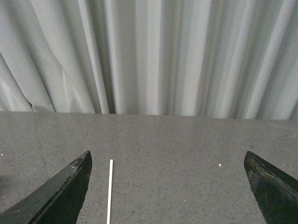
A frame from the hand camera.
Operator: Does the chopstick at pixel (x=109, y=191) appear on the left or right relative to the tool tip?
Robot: left
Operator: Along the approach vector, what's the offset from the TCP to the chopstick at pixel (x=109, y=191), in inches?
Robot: 7.4 inches
